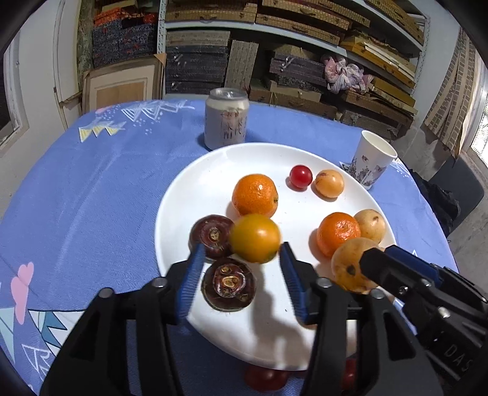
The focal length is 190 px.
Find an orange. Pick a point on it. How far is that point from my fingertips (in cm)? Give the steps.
Where the fingertips would meet: pixel (240, 249), depth ≈ 13.1 cm
Orange: pixel (255, 194), depth ≈ 16.3 cm
Forward = object depth - fingertip depth = 16.3 - 13.1 = 3.2 cm
Right of the fingertips ≈ 1.3 cm
Down from the fingertips ≈ -4.0 cm
Total distance = sqrt(forward^2 + right^2 + down^2) = sqrt(3.2^2 + 1.3^2 + (-4.0)^2) = 5.3 cm
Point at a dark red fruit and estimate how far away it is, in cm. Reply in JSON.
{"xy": [300, 175], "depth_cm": 22.2}
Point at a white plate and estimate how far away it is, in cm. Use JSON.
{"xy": [265, 334], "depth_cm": 11.4}
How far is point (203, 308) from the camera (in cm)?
11.2
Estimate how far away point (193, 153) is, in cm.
27.0
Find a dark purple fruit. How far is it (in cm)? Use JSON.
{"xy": [210, 230], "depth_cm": 15.2}
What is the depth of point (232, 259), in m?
0.137
